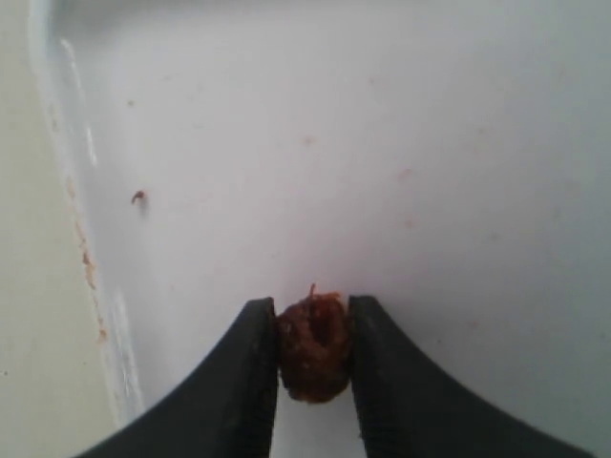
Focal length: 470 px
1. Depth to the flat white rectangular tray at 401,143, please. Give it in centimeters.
roughly 11 centimeters
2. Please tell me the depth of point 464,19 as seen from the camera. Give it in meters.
roughly 0.10 meters
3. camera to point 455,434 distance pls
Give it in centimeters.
roughly 6 centimeters
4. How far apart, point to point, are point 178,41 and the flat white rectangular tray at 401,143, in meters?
roughly 0.06 meters
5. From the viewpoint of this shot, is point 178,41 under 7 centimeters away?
nope
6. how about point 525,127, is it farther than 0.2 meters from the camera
nope
